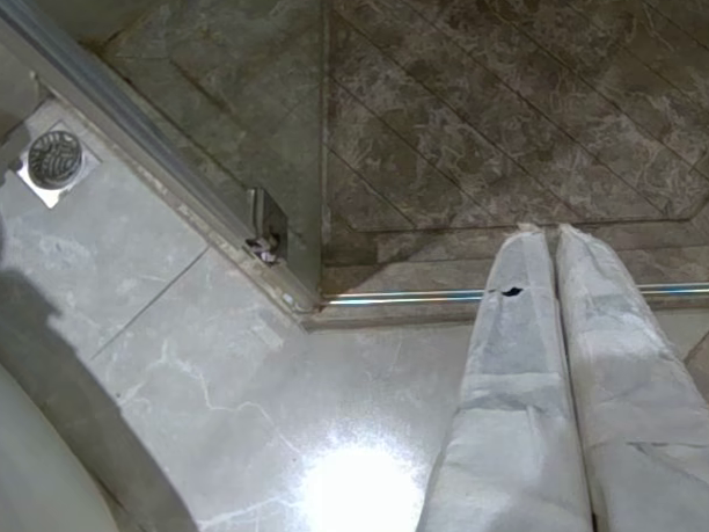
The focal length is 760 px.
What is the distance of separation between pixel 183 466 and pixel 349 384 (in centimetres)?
23.8

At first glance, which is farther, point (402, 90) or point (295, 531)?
point (402, 90)

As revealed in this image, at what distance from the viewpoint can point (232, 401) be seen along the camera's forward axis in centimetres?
103.9

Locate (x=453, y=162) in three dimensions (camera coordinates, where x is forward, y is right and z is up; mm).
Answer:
(1058, 142, 144)

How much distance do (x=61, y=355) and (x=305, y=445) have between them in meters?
0.362

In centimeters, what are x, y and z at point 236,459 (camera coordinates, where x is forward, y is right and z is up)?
(101.4, -14.8, -25.3)

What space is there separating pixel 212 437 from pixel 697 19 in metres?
0.908

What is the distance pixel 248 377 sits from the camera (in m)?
1.044

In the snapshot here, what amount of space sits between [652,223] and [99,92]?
29.61 inches

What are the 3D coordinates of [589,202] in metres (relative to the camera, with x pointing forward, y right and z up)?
(1.005, 0.323, 0.088)

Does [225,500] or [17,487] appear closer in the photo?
[17,487]

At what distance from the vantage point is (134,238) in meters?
1.138

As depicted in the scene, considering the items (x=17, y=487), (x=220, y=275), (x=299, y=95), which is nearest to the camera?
(x=17, y=487)

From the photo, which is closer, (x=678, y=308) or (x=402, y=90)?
(x=678, y=308)

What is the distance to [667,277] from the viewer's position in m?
0.943

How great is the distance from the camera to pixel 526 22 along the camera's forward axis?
1.104 metres

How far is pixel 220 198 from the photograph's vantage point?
65.5 centimetres

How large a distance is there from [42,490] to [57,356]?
231mm

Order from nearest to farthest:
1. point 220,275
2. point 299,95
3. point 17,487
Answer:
point 17,487
point 299,95
point 220,275

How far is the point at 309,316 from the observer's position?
1014 mm

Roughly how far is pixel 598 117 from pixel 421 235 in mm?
305

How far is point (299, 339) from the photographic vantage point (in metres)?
1.045

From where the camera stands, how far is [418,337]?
3.326ft
